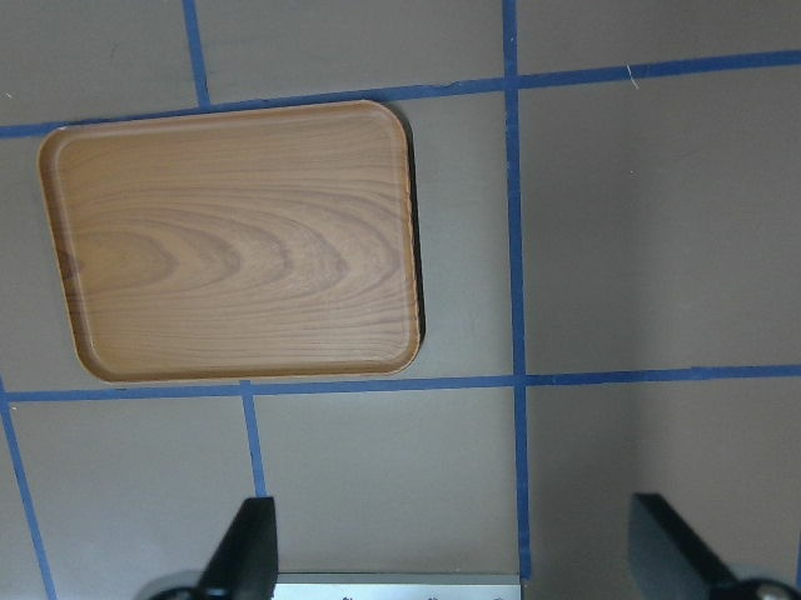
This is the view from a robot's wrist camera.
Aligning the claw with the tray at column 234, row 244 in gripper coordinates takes 6.1 inches left and 2.7 inches up.
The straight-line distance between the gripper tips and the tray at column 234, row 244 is 14.7 inches.
